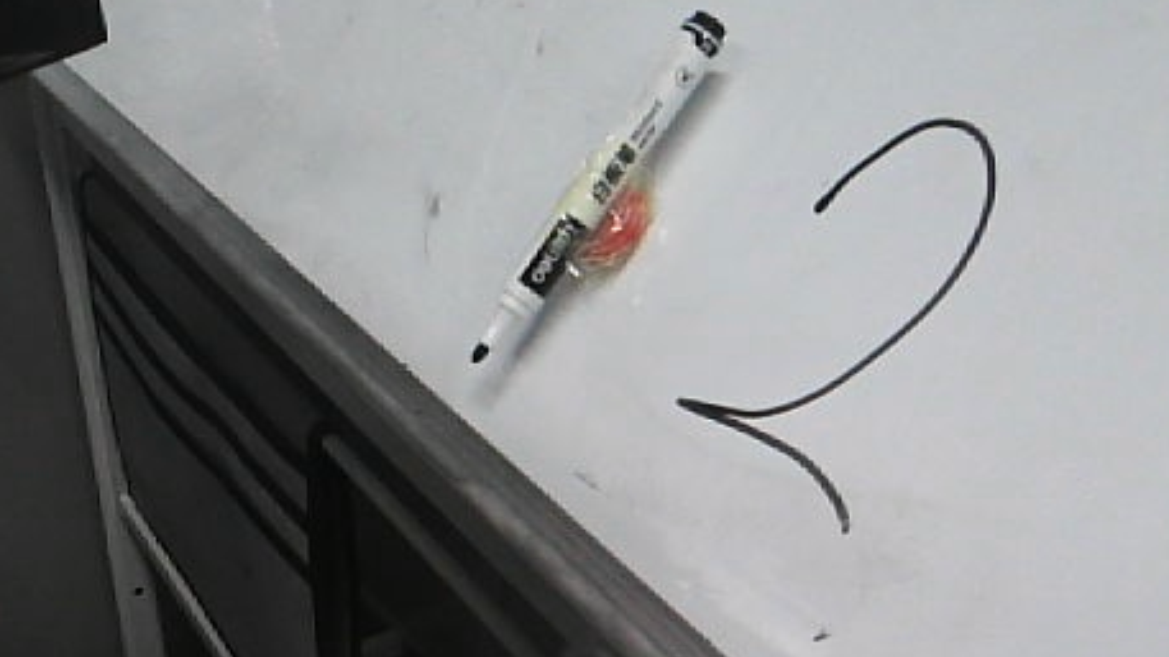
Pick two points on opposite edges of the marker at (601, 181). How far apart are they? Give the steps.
True span ≈ 13.6 cm
Endpoints: (476, 361), (714, 19)
Span in pixels = √((714 - 476)² + (361 - 19)²) = 417 px
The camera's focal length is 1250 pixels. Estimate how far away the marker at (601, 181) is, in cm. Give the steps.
Depth = focal length × true span / span in pixels = 1250 × 13.6 / 417 = 40.8 cm
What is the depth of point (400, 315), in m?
0.485
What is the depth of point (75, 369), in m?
1.139
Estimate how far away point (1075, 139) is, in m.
0.336
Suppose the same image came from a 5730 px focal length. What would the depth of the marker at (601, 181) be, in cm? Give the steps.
Depth = focal length × true span / span in pixels = 5730 × 13.6 / 417 = 186.9 cm
